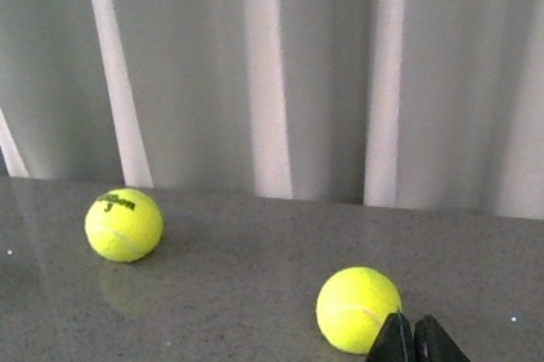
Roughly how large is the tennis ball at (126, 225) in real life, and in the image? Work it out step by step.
Real size ≈ 6.7 cm
Endpoints: (85, 225), (161, 225)
Size in the image = 161 - 85 = 76 px
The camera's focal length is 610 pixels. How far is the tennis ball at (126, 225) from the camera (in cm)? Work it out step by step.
Depth = focal length * real size / size in the image = 610 * 6.7 / 76 = 53.8 cm
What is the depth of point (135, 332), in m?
0.50
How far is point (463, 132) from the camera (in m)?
0.67
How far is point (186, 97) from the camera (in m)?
0.66
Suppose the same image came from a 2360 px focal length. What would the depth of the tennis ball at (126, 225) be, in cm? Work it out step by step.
Depth = focal length * real size / size in the image = 2360 * 6.7 / 76 = 208.1 cm
